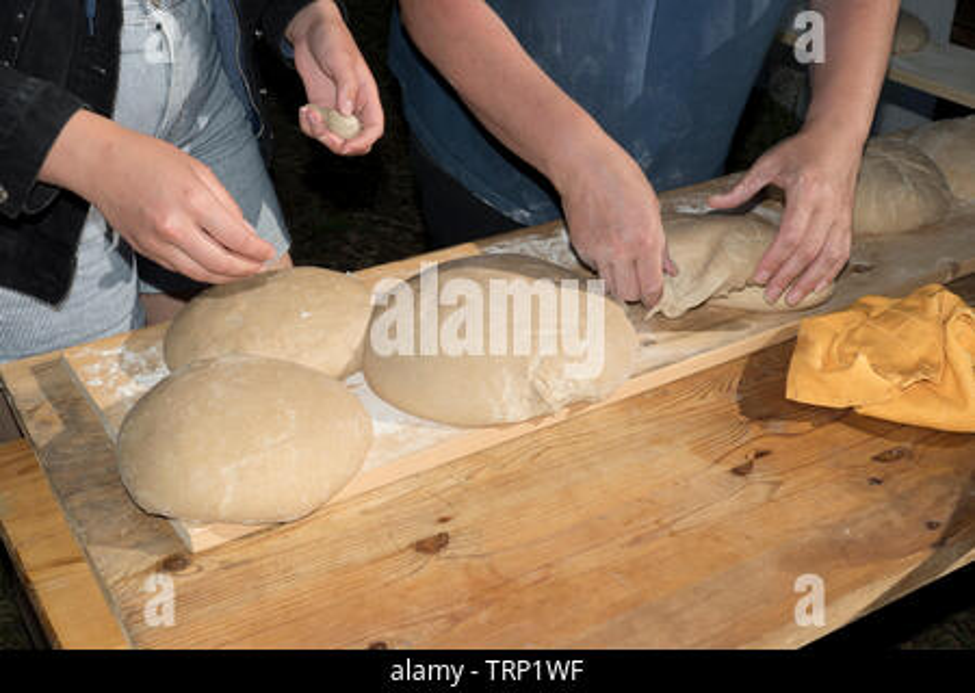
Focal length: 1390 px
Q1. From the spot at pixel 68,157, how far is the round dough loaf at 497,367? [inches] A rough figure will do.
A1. Approximately 15 in.

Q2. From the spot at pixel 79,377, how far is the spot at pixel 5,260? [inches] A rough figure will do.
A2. Approximately 5 in.

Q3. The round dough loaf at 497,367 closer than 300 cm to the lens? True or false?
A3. true

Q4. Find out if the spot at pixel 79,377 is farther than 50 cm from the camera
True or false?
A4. true

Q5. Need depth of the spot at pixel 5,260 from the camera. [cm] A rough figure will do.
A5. I'd estimate 120 cm.

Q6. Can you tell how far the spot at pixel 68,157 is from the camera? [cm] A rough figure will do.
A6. 107 cm.

